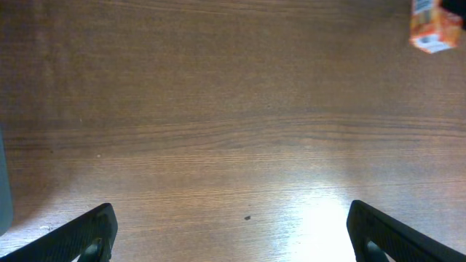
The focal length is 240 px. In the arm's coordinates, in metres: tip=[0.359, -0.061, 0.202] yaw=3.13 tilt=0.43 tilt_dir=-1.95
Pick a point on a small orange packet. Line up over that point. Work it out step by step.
Small orange packet: pixel (435, 24)
Spot straight below the gripper: (206, 148)
Gap right in the picture ≈ 0.246 m
Gap up in the picture ≈ 0.144 m
Picture right, in the arm's axes = (cos(yaw), sin(yaw)) = (cos(3.13), sin(3.13)) = (-1.000, 0.012)
Picture up, in the arm's axes = (-sin(yaw), cos(yaw)) = (-0.012, -1.000)
Move = gap right × picture right + gap up × picture up = 0.246 × (-1.000, 0.012) + 0.144 × (-0.012, -1.000) = (-0.248, -0.141) m
Target = tip + move = (0.359, -0.061) + (-0.248, -0.141) = (0.111, -0.202) m
Distance to move = √((-0.248)² + (-0.141)²) = 0.285 m
Lined up already (within 0.02 m)? 0.285 ≥ 0.02, so no
